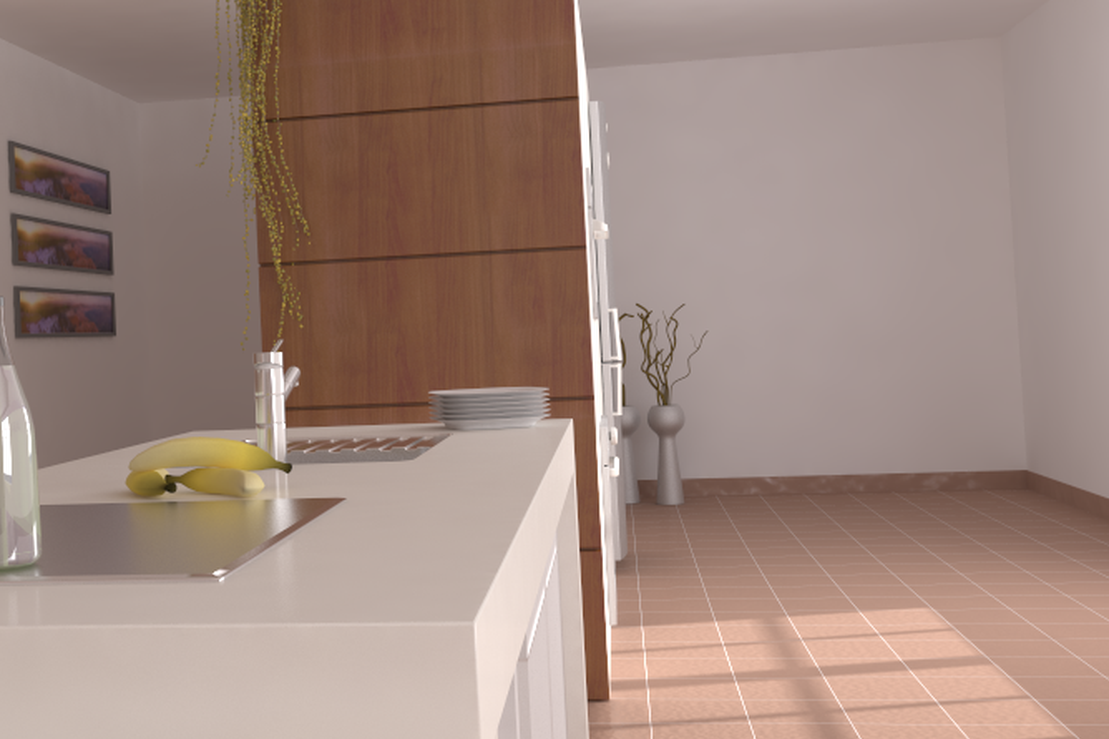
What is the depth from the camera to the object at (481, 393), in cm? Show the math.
Edges: (429, 392), (548, 392)
Actual size across the view ~ 23.5 cm
Size in pixels = 548 - 429 = 119 px
Focal length ~ 1470 px
Distance from the camera = focal length * actual size / size in pixels = 1470 * 23.5 / 119 = 290.3 cm
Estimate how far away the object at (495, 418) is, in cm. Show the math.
Edges: (431, 417), (548, 416)
Actual size across the view ~ 23.3 cm
Size in pixels = sqrt((548 - 431)**2 + (417 - 416)**2) = 117 px
Distance from the camera = focal length * actual size / size in pixels = 1470 * 23.3 / 117 = 292.7 cm
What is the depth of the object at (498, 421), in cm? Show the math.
Edges: (443, 426), (542, 420)
Actual size across the view ~ 19.7 cm
Size in pixels = sqrt((542 - 443)**2 + (426 - 420)**2) = 99 px
Distance from the camera = focal length * actual size / size in pixels = 1470 * 19.7 / 99 = 292.5 cm
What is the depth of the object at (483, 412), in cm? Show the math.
Edges: (430, 409), (550, 411)
Actual size across the view ~ 23.7 cm
Size in pixels = sqrt((550 - 430)**2 + (411 - 409)**2) = 120 px
Distance from the camera = focal length * actual size / size in pixels = 1470 * 23.7 / 120 = 290.3 cm
